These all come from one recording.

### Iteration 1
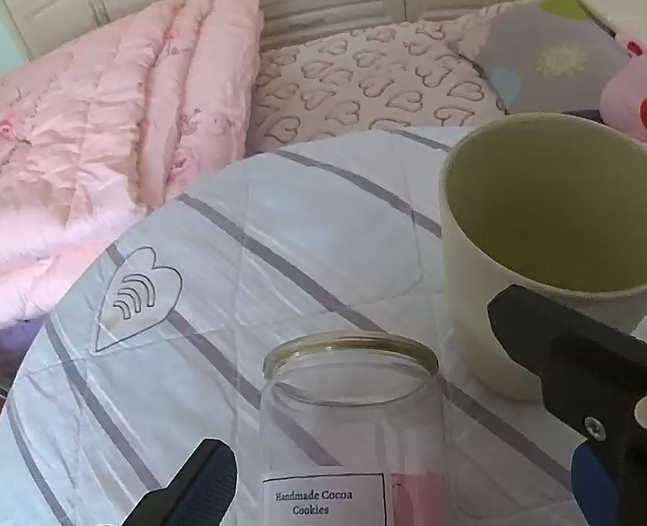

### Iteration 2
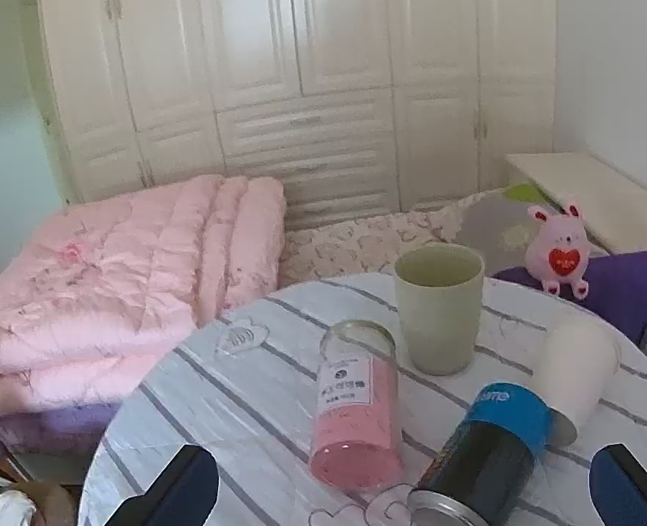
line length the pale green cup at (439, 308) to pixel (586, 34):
180 cm
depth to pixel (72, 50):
173 cm
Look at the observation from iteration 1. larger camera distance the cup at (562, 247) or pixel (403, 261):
pixel (403, 261)
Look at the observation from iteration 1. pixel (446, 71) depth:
106 cm
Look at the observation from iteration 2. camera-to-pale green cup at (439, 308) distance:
35 cm
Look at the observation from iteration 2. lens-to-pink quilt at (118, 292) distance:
99 cm
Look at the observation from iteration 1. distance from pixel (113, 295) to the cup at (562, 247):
25 cm
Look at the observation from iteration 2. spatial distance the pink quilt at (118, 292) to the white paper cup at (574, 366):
97 cm
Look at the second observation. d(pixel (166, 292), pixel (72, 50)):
159 cm
